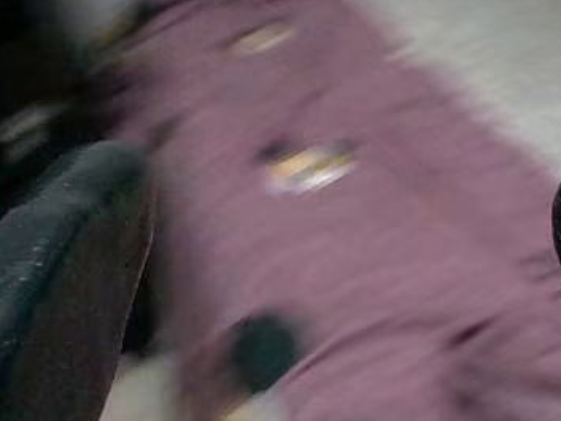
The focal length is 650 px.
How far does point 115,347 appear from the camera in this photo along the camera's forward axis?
3.68 inches

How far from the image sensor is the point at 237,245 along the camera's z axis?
0.74 meters

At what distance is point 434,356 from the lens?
1.741ft

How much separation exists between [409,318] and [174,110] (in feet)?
1.89

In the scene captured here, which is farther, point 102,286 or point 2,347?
point 102,286

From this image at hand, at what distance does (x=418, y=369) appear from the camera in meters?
0.53

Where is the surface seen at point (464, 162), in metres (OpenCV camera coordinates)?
(0.223, -0.058, 0.777)

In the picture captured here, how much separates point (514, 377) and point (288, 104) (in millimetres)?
612

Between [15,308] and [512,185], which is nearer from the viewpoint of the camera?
[15,308]

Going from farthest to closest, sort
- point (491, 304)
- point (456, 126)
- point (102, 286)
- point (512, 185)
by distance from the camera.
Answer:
point (456, 126), point (512, 185), point (491, 304), point (102, 286)

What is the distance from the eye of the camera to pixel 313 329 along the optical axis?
1.973 feet

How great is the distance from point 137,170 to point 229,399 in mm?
546

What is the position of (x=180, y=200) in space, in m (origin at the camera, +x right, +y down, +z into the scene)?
(-0.130, -0.014, 0.866)

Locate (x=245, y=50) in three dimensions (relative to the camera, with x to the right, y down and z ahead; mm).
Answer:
(-63, -292, 1175)

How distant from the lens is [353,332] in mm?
581

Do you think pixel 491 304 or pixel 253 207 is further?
pixel 253 207

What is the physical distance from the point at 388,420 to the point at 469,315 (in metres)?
0.14

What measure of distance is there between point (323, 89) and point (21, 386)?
0.95 m

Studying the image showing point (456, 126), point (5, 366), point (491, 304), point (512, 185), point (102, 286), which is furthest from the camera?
point (456, 126)

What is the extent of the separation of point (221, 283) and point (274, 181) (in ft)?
0.57

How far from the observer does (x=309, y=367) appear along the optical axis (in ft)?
1.85

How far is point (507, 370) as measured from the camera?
0.45 m

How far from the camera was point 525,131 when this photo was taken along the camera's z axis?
2.782ft
